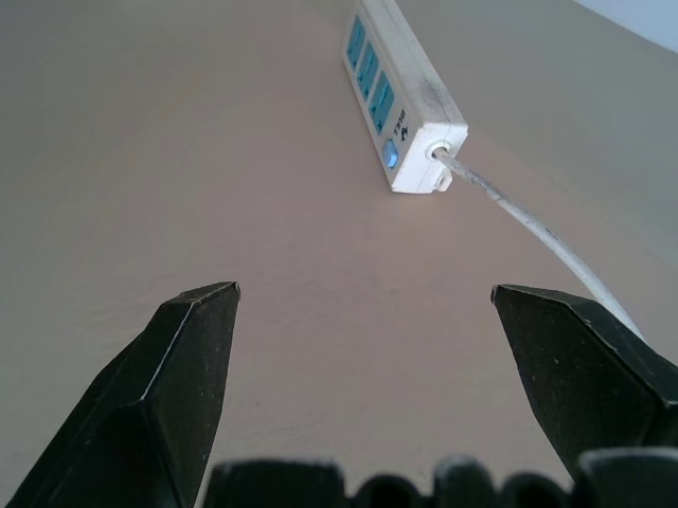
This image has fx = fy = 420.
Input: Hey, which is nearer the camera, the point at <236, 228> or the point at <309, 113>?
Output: the point at <236, 228>
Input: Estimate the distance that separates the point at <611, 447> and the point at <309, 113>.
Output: 32.3 centimetres
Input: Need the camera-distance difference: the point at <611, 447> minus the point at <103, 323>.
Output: -14.6 centimetres
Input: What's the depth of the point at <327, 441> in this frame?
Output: 20.2 centimetres
